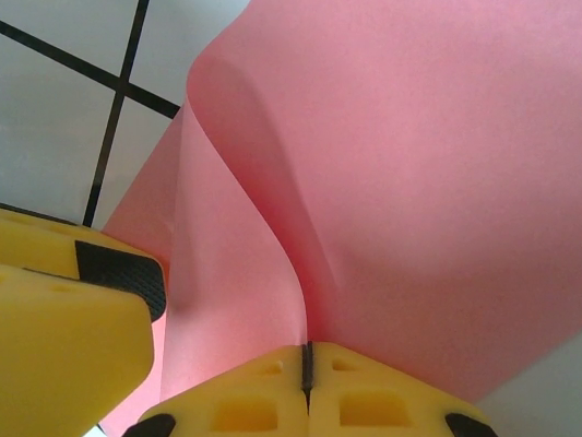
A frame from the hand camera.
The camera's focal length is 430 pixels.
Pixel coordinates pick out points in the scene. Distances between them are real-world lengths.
how far away is the spot at x=194, y=84 from the spot at x=58, y=43
Approximately 5.7 centimetres.
What's the camera's distance to the spot at x=38, y=305?
Approximately 6.2 centimetres.
So how far away from us is the spot at x=354, y=198 in this picture?
Approximately 9.0 centimetres.
Camera-to-spot at x=58, y=43 range?
Approximately 13.2 centimetres.
